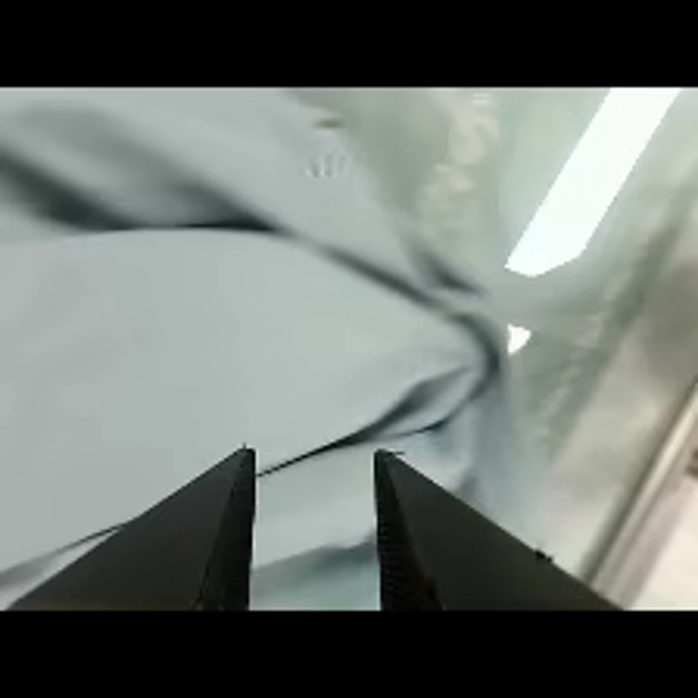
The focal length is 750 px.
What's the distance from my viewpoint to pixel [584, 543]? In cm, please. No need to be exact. The camera is 40 cm from pixel [584, 543].
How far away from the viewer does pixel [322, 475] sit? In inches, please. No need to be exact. 13 in, roughly.
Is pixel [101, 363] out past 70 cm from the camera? no
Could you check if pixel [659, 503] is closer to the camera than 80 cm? yes
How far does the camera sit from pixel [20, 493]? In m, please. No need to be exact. Depth: 0.29 m.
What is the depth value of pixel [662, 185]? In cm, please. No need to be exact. Depth: 38 cm.
